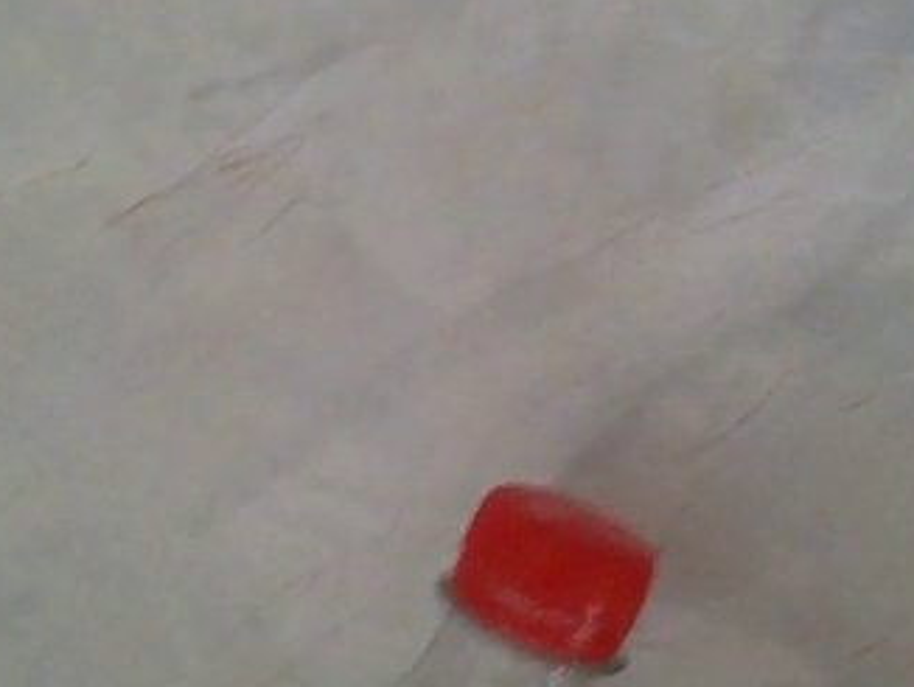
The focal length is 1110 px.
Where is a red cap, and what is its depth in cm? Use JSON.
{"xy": [553, 570], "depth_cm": 16.4}
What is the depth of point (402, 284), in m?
0.22
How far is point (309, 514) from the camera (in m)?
0.23
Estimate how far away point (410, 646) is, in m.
0.22
